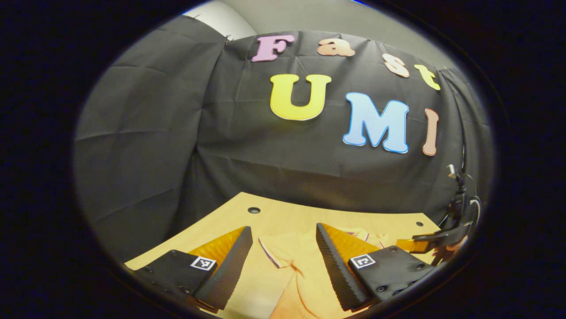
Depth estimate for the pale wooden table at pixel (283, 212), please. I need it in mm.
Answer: Roughly 604 mm.
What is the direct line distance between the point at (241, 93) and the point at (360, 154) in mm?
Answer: Roughly 797 mm.
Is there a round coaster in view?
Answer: No.
